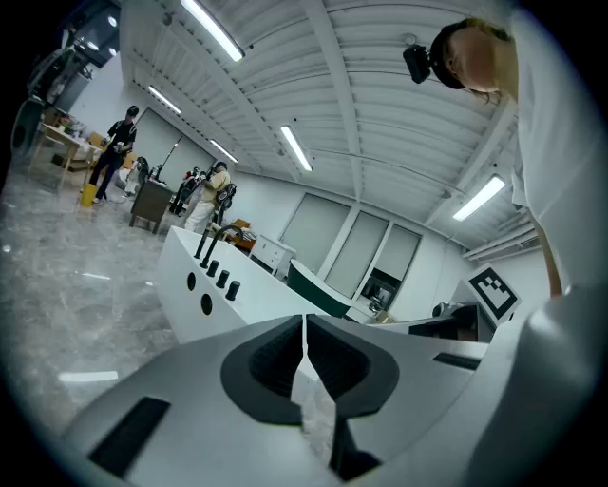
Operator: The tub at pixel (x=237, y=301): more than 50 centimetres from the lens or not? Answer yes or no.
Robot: yes
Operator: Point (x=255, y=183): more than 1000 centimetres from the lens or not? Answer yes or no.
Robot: no
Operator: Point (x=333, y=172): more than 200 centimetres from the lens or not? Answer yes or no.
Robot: yes
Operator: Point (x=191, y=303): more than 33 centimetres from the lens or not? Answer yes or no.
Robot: yes
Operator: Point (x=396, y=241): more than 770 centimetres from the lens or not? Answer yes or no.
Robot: no
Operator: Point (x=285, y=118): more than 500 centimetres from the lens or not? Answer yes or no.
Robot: no
